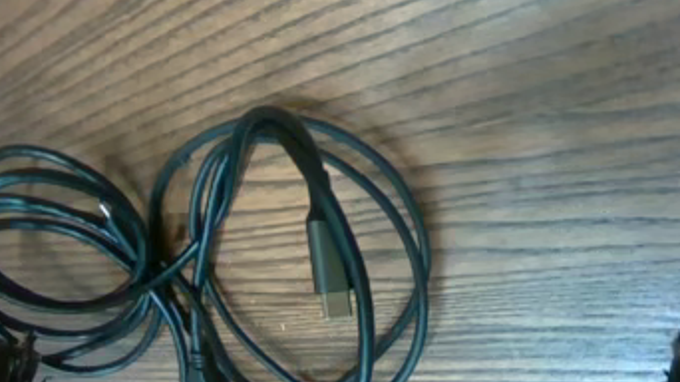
How far is the small plug @ [331, 281] displaced sideways from the gripper fingers?
=> left 9 mm
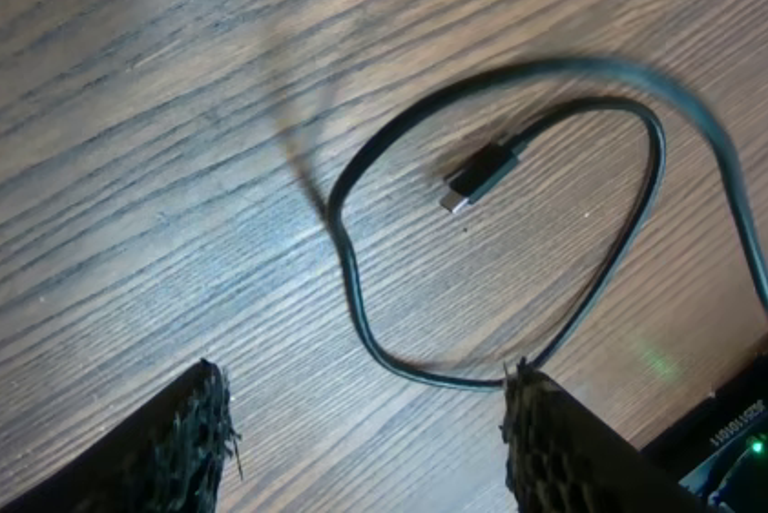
How far is the small plug displaced sideways from the gripper fingers?
=> right 40 mm
